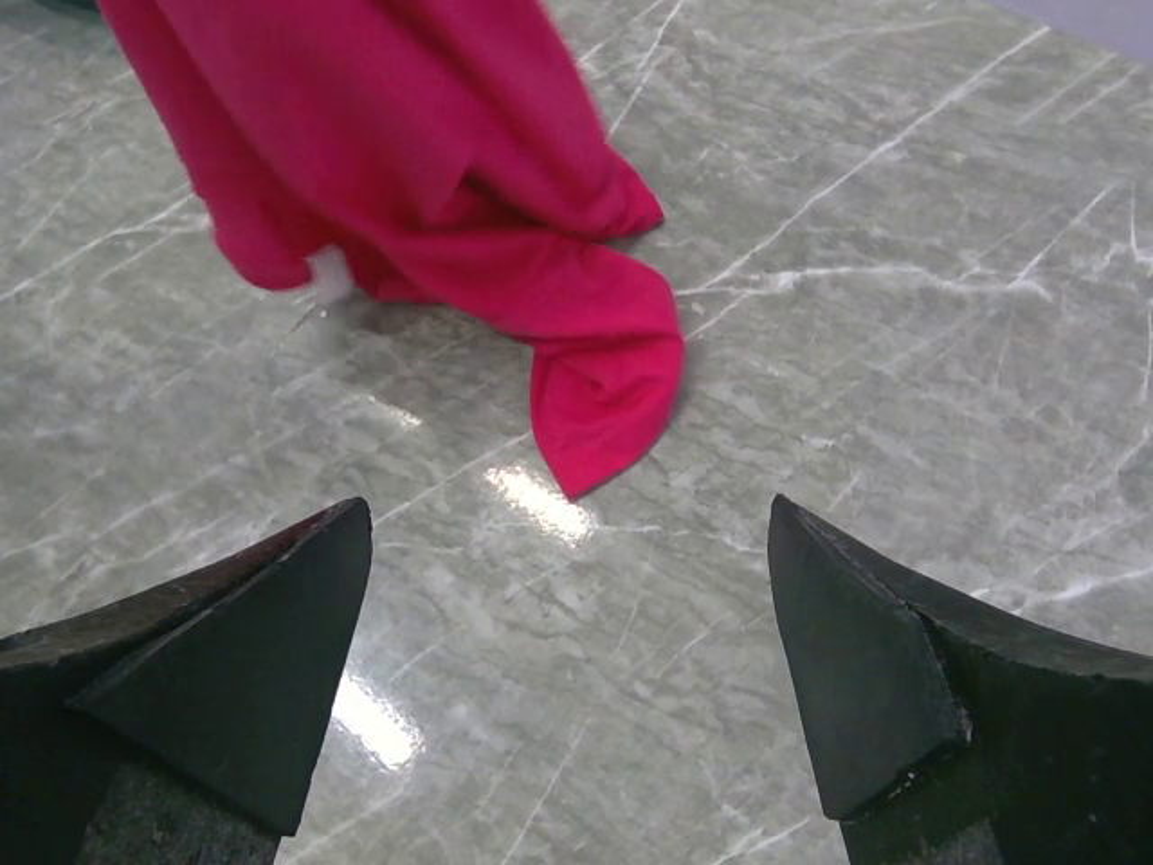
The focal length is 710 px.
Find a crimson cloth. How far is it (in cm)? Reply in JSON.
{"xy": [422, 136], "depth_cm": 29.9}
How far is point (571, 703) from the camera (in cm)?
34.7
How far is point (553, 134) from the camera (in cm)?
33.9
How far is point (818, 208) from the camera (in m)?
0.438
